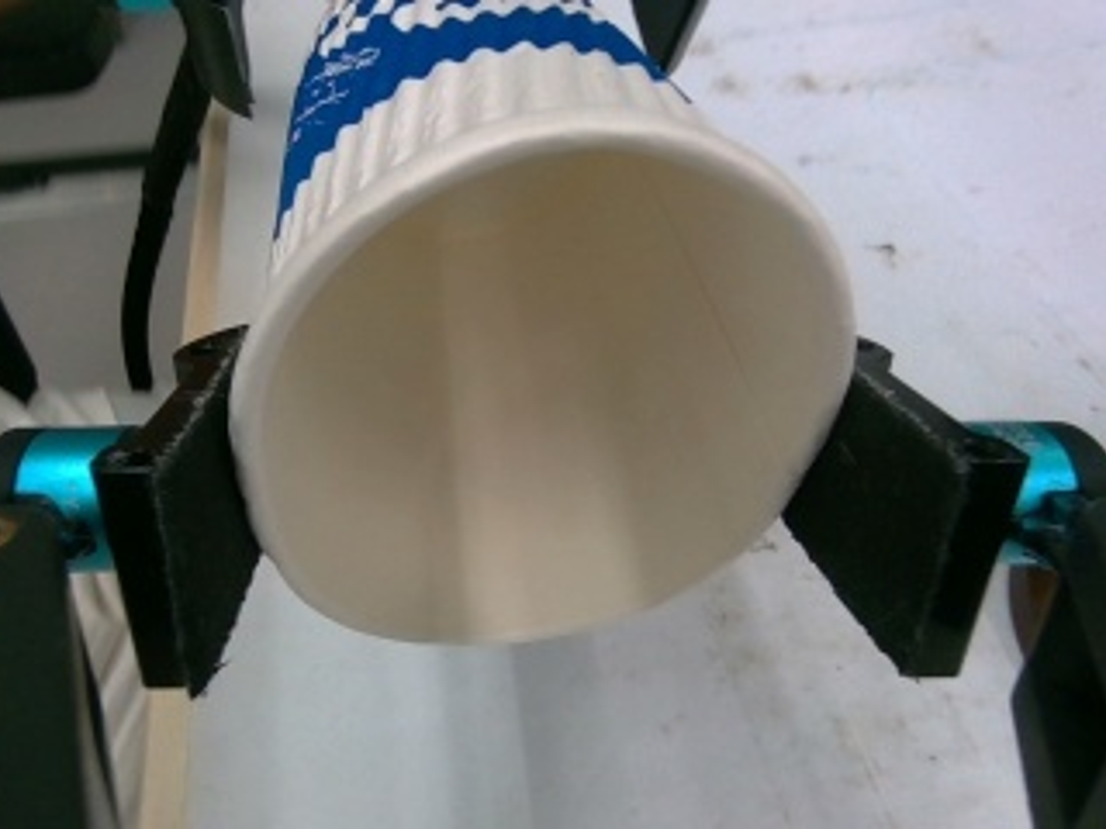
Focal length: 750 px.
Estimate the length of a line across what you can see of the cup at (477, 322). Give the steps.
True size ≈ 6.1 cm
Edges: (254, 322), (851, 322)
Apparent size = 851 - 254 = 597 px
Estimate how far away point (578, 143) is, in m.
0.065
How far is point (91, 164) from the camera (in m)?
1.448
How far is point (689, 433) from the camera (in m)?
0.100
